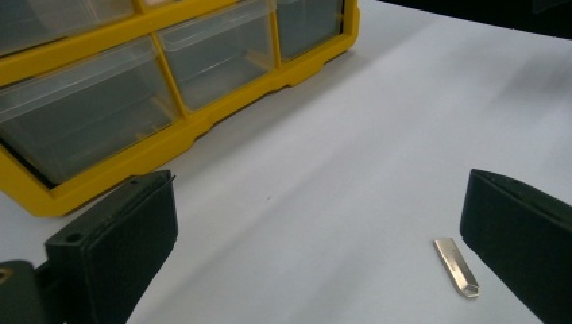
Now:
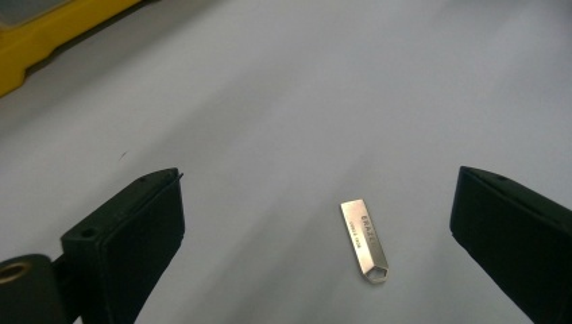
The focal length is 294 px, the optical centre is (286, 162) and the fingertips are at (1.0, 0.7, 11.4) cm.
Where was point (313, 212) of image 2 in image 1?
[414, 245]
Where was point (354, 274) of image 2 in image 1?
[452, 291]
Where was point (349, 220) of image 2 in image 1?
[442, 252]
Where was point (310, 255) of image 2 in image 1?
[417, 275]
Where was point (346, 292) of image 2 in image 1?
[448, 302]
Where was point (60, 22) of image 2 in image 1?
[221, 107]
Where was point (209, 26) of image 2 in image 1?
[318, 110]
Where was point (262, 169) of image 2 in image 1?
[371, 214]
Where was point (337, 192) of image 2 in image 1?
[431, 232]
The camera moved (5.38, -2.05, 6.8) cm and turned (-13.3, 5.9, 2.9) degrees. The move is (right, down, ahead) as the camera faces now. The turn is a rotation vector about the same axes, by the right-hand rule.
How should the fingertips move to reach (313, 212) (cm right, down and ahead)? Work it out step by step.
In image 1: (414, 245)
Lens distortion: small
With the camera's turn undone = (414, 245) rotated by (13.3, -5.9, -2.9) degrees = (378, 168)
Disparity in x = 378 - 313 = 65 px
Pixels from centre = 378 - 286 = 92 px
Depth = (focal length × move right - pixels from centre × move ahead) / disparity = (294 × 5.38 - 92 × 6.8) / 65 = (1581.72 - 625.6) / 65 = 956.12 / 65 = 14.7 cm
Right of the camera = (x - centre x) × depth / focal length = (313 - 286) × 14.7 / 294 = 1.3 cm
Down from the camera = (y - centre y) × depth / focal length = (212 - 162) × 14.7 / 294 = 2.5 cm
Offset = (right, down, depth) - fingertips = (1.3, 2.5, 14.7) - (1.0, 0.7, 11.4) = (0.3, 1.8, 3.3) cm
Is that point where the fingertips would close? no
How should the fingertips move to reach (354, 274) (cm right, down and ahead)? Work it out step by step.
In image 1: (452, 291)
Lens distortion: small
With the camera's turn undone = (452, 291) rotated by (13.3, -5.9, -2.9) degrees = (409, 205)
Disparity in y = 205 - 274 = -69 px
Pixels from centre = 205 - 162 = 43 px
Depth = (focal length × move down - pixels from centre × move ahead) / disparity = (294 × (-2.05) - 43 × 6.8) / (-69) = (-602.7 - 292.4) / (-69) = -895.1 / (-69) = 13.0 cm
Right of the camera = (x - centre x) × depth / focal length = (354 - 286) × 13.0 / 294 = 3.0 cm
Down from the camera = (y - centre y) × depth / focal length = (274 - 162) × 13.0 / 294 = 5.0 cm
Offset = (right, down, depth) - fingertips = (3.0, 5.0, 13.0) - (1.0, 0.7, 11.4) = (2.0, 4.3, 1.6) cm
Is that point where the fingertips would close? no
